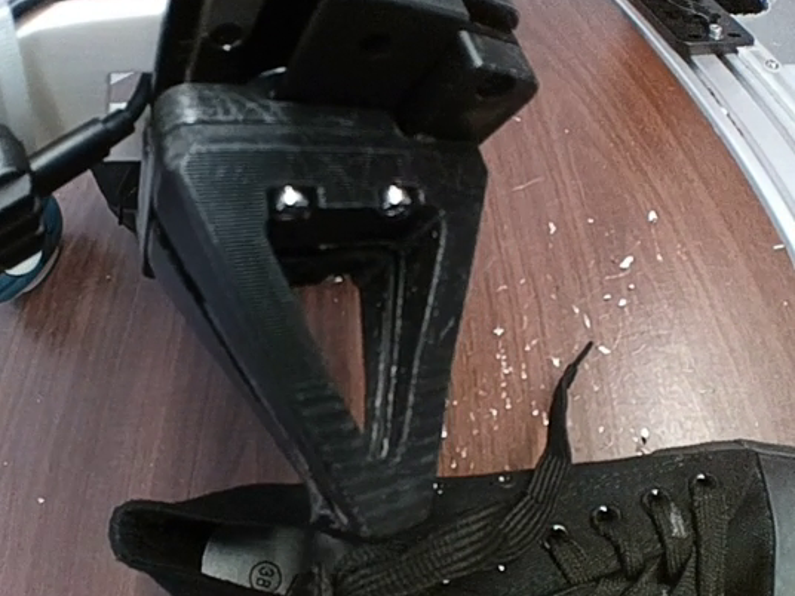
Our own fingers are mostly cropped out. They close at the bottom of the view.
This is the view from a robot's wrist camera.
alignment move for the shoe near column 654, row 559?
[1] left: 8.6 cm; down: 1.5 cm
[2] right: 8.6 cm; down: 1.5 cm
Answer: [2] right: 8.6 cm; down: 1.5 cm
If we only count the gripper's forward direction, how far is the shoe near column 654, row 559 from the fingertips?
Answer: 0.8 cm
